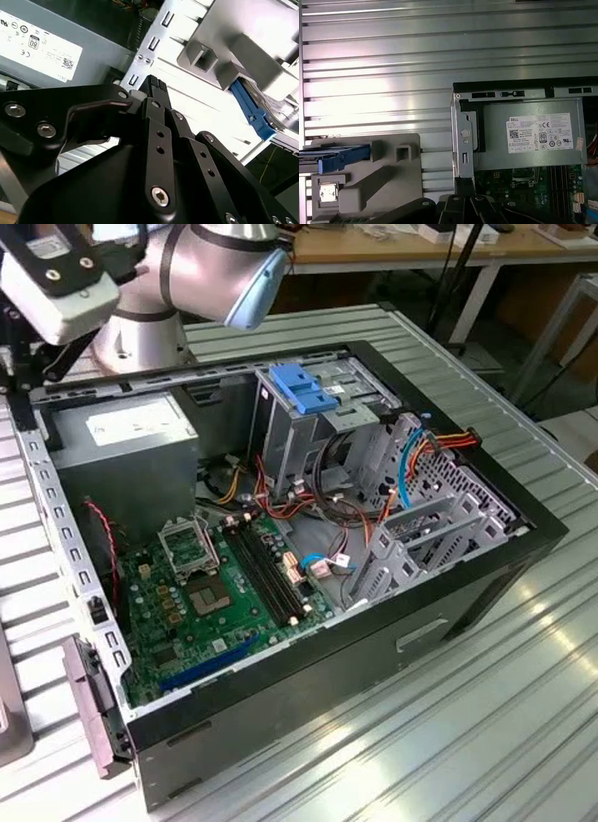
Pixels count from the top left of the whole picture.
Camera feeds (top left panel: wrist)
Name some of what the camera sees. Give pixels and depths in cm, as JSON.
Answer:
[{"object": "disk", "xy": [250, 108], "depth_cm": 28.6}]

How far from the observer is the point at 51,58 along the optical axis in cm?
19.9

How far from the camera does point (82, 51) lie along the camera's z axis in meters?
0.196

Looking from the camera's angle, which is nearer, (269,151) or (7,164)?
(7,164)

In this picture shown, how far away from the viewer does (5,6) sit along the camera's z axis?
0.174 metres

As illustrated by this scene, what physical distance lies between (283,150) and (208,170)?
179.2cm

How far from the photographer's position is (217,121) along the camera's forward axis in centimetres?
44.0

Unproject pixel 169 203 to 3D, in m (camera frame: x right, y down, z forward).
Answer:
(0.006, 0.026, 0.065)

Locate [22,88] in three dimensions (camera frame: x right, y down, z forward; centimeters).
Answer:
(-12.6, -2.3, 21.0)

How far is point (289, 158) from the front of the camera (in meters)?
1.645

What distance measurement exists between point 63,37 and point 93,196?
0.545 feet

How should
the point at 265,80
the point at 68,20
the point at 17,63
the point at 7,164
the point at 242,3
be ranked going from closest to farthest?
the point at 7,164
the point at 68,20
the point at 17,63
the point at 265,80
the point at 242,3

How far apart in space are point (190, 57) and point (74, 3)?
18.5 centimetres

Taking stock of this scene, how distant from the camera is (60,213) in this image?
54mm

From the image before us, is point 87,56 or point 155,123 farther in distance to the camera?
point 87,56

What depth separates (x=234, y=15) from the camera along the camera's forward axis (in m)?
0.318

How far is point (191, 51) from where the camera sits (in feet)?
1.106

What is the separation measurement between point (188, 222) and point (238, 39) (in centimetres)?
32.5
